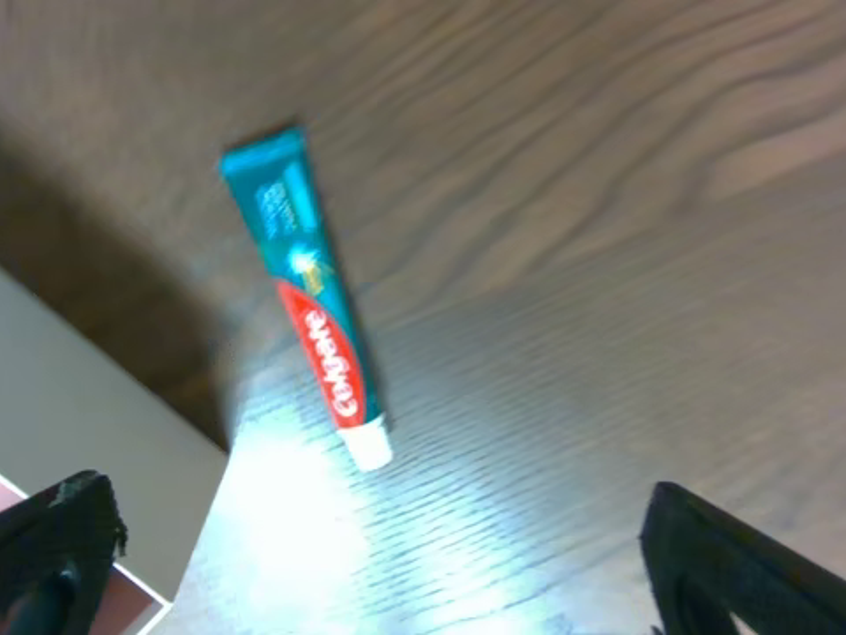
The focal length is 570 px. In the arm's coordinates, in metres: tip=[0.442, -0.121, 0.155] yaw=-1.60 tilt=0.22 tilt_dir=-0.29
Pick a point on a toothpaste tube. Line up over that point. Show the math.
Toothpaste tube: pixel (265, 168)
Spot straight below the gripper: (352, 323)
Gap right in the picture ≈ -0.035 m
Gap up in the picture ≈ 0.063 m
Picture right, in the arm's axes = (cos(yaw), sin(yaw)) = (cos(-1.60), sin(-1.60)) = (-0.029, -1.000)
Picture up, in the arm's axes = (-sin(yaw), cos(yaw)) = (1.000, -0.029)
Move = gap right × picture right + gap up × picture up = -0.035 × (-0.029, -1.000) + 0.063 × (1.000, -0.029) = (0.064, 0.033) m
Goal = tip + move = (0.442, -0.121) + (0.064, 0.033) = (0.506, -0.088) m
Distance to move = √(0.064² + 0.033²) = 0.072 m
Lined up before the move (within 0.02 m)? 0.072 ≥ 0.02, so no
